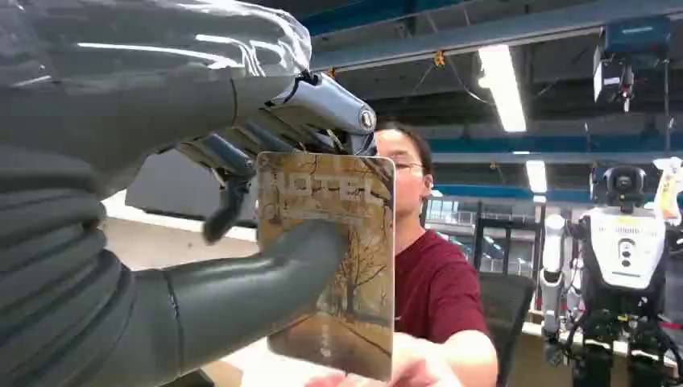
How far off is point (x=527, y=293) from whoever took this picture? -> The camera is 75.9cm from point (x=527, y=293).
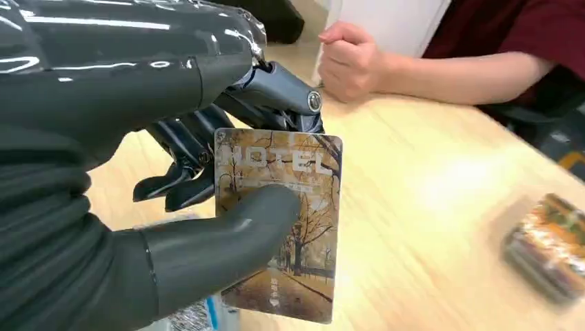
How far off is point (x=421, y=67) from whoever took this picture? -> The camera is 40.3cm from point (x=421, y=67).
